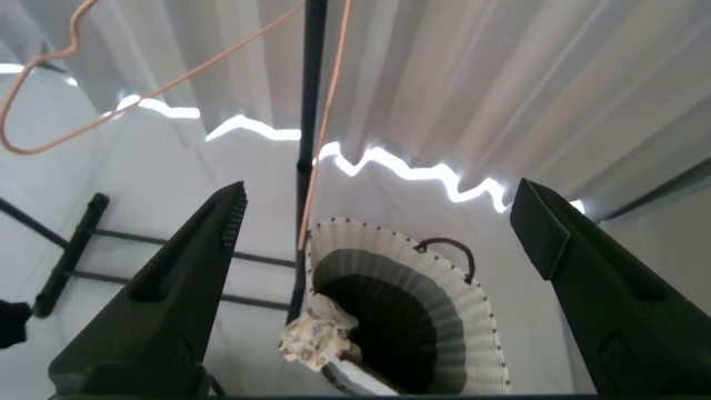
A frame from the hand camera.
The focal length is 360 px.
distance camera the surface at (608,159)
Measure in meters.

Approx. 1.185 meters.

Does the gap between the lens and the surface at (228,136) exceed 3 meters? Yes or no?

No.

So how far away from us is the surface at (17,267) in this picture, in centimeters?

Approx. 107.7 centimeters.

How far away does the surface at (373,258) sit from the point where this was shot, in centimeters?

Approx. 97.6 centimeters.

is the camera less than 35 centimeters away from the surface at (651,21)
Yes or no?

No.

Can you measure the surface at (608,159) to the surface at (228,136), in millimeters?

Approx. 1362 millimeters.

